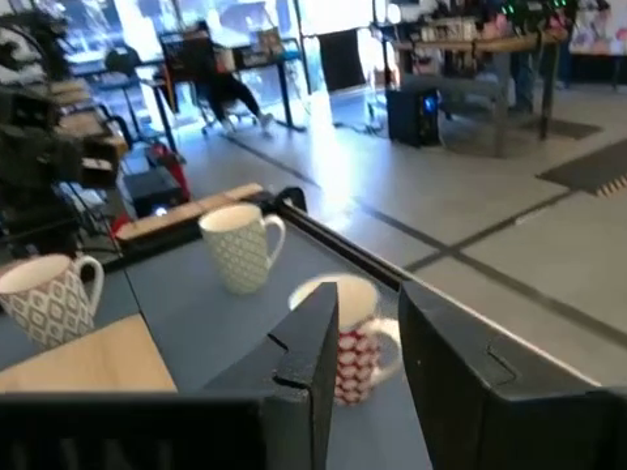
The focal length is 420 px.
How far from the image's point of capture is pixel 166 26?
317.3 centimetres

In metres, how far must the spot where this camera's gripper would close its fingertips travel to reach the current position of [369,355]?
0.263

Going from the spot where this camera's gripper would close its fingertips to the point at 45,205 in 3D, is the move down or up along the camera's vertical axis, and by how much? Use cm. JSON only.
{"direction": "up", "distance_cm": 5.4}

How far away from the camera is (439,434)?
0.252 feet

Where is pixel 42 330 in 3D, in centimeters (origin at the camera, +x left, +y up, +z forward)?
(27.8, -9.9, 44.6)

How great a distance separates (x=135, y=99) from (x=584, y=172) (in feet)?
9.931

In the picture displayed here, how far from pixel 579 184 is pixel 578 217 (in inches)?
15.97

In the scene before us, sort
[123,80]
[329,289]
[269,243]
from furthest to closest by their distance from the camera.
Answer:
[123,80], [269,243], [329,289]

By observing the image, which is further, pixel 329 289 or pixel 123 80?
pixel 123 80

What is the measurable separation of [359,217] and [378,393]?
1981 mm

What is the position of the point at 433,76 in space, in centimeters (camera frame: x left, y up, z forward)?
(-75.4, 99.7, 259.8)

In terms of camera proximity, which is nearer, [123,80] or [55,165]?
[55,165]

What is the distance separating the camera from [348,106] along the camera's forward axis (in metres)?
3.520

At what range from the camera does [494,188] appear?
95.84 inches

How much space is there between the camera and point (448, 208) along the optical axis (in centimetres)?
230.2

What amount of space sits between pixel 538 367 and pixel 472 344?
0.011 metres

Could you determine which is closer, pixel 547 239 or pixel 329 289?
pixel 329 289

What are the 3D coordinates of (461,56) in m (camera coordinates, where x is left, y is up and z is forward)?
(-0.904, 1.085, 2.501)

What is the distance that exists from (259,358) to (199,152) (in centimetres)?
374.1

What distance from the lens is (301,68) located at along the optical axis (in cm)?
345.1

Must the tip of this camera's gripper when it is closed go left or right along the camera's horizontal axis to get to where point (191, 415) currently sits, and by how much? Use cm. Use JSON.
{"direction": "left", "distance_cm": 2.7}

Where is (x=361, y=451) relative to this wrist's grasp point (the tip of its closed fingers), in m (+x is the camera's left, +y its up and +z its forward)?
(-0.023, -0.159, 0.234)

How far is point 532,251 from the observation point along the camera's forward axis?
6.127ft

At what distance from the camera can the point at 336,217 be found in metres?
2.375

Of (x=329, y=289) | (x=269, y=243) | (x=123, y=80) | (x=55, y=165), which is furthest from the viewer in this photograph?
(x=123, y=80)

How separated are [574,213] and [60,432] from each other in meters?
2.489

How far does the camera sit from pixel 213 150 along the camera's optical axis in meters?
3.540
